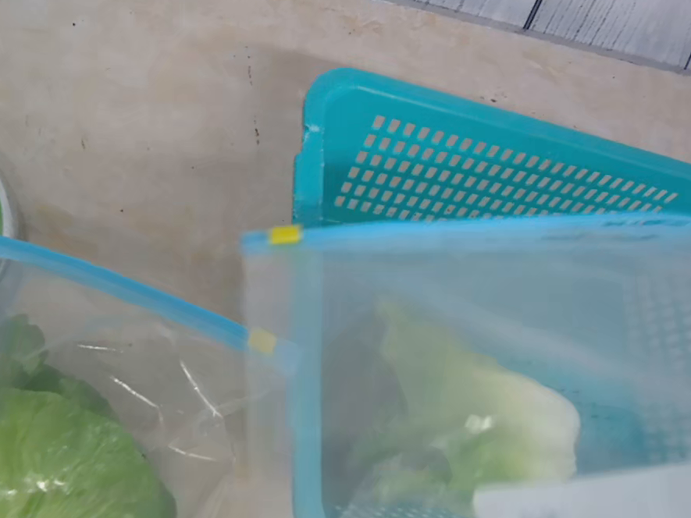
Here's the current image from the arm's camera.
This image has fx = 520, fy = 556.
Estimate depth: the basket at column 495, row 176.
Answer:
37.7 centimetres
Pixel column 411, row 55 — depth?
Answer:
50.4 centimetres
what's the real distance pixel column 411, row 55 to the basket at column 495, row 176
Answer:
17.8 centimetres
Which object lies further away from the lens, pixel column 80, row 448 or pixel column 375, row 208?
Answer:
Pixel column 375, row 208
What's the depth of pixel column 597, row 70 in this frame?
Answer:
60.7 centimetres
